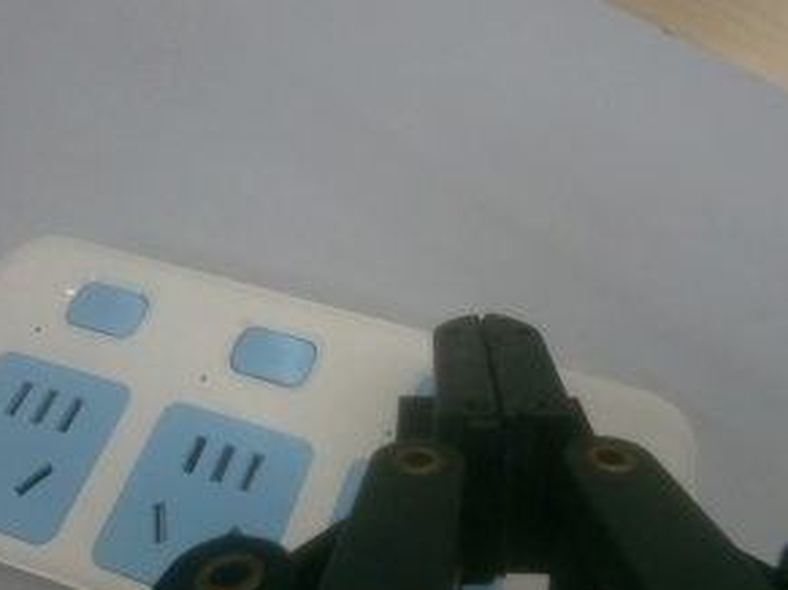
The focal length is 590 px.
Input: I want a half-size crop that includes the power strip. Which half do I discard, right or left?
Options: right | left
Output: right
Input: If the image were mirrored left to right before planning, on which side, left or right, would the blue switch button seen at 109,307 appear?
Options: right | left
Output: right
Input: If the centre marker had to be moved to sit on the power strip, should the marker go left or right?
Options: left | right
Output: left
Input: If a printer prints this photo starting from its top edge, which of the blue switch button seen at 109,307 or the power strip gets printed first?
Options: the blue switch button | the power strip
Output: the blue switch button
